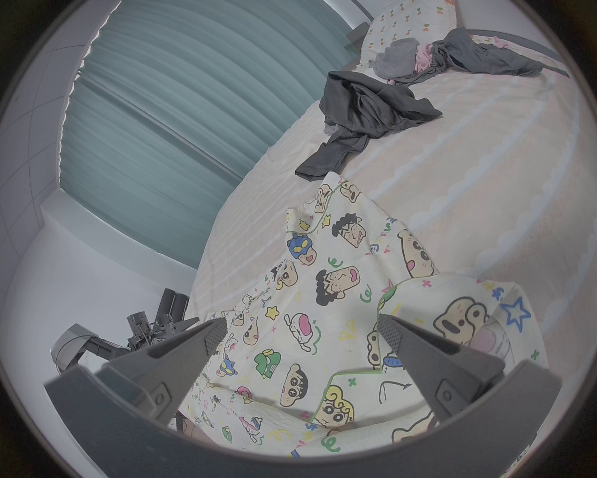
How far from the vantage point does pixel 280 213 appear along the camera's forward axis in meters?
0.398

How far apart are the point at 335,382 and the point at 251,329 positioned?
6.62 inches

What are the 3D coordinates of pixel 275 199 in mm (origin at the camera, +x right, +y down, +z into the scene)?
(-70, -118, 473)

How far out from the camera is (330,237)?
0.214 metres

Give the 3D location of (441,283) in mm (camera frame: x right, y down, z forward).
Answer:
(110, 34, 95)

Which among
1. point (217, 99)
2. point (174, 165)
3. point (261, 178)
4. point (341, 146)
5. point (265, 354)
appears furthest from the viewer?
point (174, 165)

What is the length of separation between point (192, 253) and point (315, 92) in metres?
2.415

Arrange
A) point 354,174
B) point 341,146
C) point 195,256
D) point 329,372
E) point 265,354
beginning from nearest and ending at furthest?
1. point 329,372
2. point 265,354
3. point 354,174
4. point 341,146
5. point 195,256

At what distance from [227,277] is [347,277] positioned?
41.2cm

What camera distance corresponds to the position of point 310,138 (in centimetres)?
50.8

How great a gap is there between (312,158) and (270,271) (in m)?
0.267

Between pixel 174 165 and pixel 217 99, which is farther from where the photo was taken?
pixel 174 165

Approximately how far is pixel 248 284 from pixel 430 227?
1.141ft

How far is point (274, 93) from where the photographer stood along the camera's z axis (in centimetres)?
100.2

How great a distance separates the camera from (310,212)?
285 mm

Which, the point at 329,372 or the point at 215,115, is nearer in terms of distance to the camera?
the point at 329,372

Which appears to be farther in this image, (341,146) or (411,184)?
(341,146)

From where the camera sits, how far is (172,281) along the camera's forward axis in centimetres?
184.2

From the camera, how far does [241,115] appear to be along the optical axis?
107.9 centimetres

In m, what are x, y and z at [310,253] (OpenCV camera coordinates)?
(0.017, 0.021, 0.230)

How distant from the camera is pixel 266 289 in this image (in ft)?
0.921

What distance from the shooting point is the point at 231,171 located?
1398 mm

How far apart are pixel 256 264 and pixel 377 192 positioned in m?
0.288
